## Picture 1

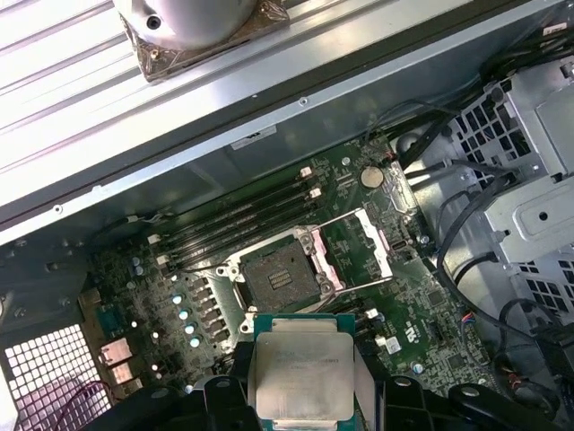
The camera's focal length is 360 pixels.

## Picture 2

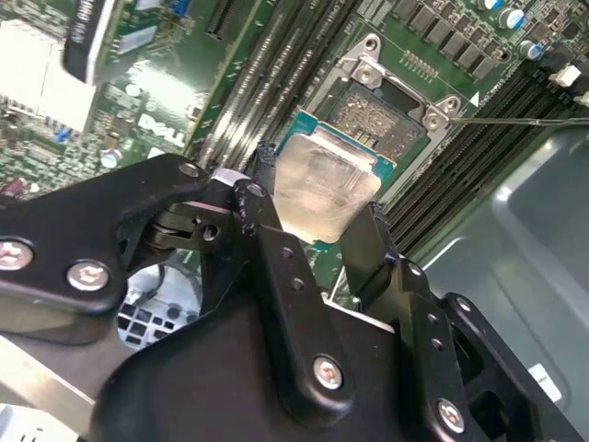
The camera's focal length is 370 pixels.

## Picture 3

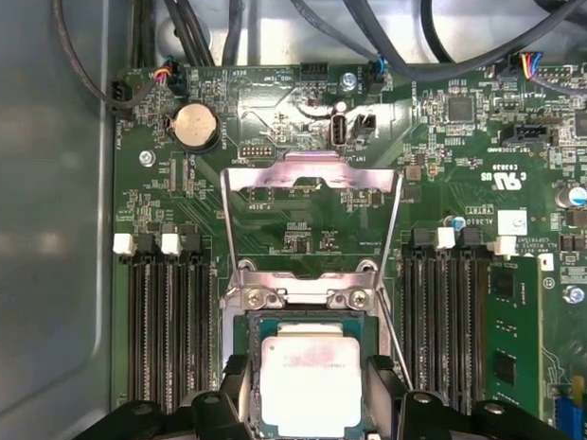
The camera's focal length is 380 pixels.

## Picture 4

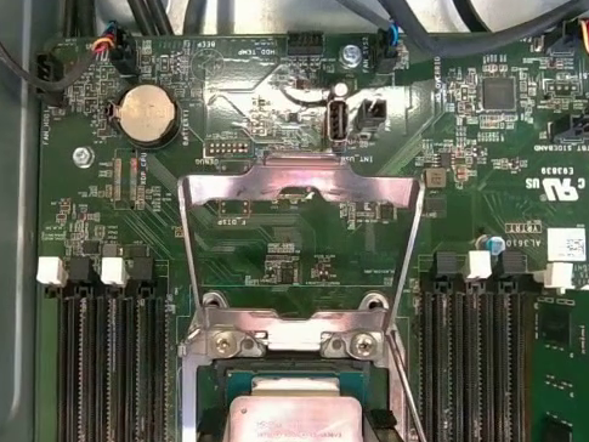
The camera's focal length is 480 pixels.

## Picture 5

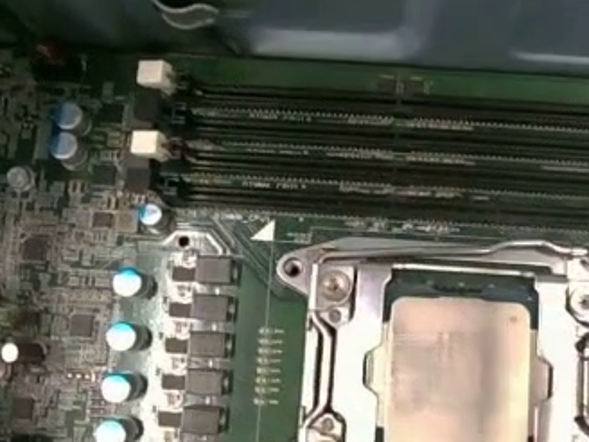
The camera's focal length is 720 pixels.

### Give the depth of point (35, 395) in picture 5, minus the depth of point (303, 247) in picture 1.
-11.8 cm.

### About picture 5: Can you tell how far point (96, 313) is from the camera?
20.6 cm.

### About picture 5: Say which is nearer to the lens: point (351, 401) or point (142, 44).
Point (351, 401).

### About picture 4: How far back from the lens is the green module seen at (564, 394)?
14.4 cm.

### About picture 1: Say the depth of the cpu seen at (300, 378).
15.5 cm.

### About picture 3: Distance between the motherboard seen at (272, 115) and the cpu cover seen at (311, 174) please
3.3 cm.

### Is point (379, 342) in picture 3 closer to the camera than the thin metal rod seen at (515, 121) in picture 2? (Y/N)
Y.

